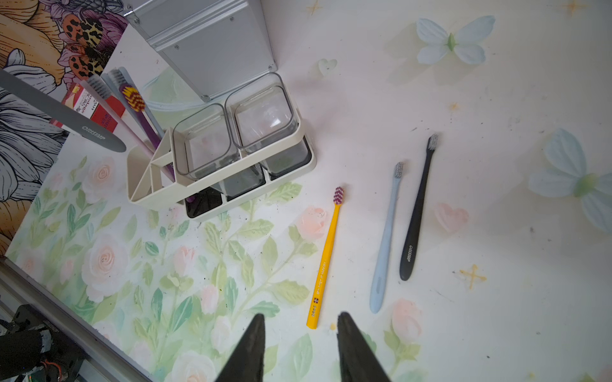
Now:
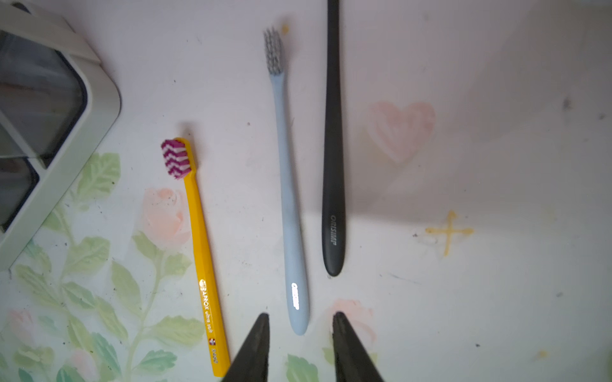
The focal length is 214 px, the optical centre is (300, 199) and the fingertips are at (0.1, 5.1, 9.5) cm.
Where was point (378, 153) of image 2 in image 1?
[438, 225]
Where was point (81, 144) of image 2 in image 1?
[292, 176]
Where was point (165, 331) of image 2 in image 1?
[280, 289]
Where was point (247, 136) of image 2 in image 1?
[373, 198]
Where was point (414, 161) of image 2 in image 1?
[456, 233]
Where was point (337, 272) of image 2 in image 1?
[405, 279]
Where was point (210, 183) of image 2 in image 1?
[345, 213]
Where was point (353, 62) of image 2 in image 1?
[433, 184]
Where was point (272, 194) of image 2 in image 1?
[378, 227]
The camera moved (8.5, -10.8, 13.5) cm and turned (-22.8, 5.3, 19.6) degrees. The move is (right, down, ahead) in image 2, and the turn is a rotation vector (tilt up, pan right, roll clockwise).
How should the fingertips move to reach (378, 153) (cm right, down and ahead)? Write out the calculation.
Same point in image 1: (438, 225)
Lens distortion: small, but non-square pixels can throw off triangulation
Estimated depth ≈ 13.2 cm
Right of the camera ≈ 4.8 cm
Down from the camera ≈ -2.6 cm
Offset = (right, down, depth) - fingertips = (4.8, -2.6, 13.2) - (0.1, 5.1, 9.5) = (4.7, -7.7, 3.7) cm
Between the fingers? no
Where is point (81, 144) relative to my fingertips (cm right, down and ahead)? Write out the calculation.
Same point in image 1: (292, 176)
Lens distortion: small
Without the rotation = (292, 176) rotated by (22.8, -5.3, -19.6) degrees = (246, 90)
Shift in x = 246 - 81 = 165 px
Pixels from centre = 246 - 300 = -54 px
Depth = (focal length * move right - pixels from centre * move ahead) / shift = (214 * 8.5 - (-54) * 13.5) / 165 = (1819 - (-729)) / 165 = 2548 / 165 = 15.4 cm
Right of the camera ≈ -15.8 cm
Down from the camera ≈ -3.8 cm
Offset = (right, down, depth) - fingertips = (-15.8, -3.8, 15.4) - (0.1, 5.1, 9.5) = (-15.9, -8.9, 5.9) cm
Between the fingers? no
